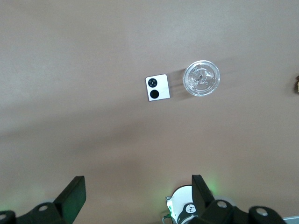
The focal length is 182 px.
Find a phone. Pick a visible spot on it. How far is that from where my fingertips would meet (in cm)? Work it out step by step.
Where the fingertips would meet: pixel (138, 178), depth ~ 16.4 cm
Phone: pixel (156, 88), depth ~ 63.7 cm
Forward = object depth - fingertip depth = 63.7 - 16.4 = 47.3 cm
Right of the fingertips ~ 3.2 cm
Down from the fingertips ~ -14.5 cm
Straight-line distance = sqrt(forward**2 + right**2 + down**2) = sqrt(47.3**2 + 3.2**2 + (-14.5)**2) = 49.6 cm
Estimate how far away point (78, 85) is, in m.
0.649
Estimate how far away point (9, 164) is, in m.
0.753
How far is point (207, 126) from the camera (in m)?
0.669
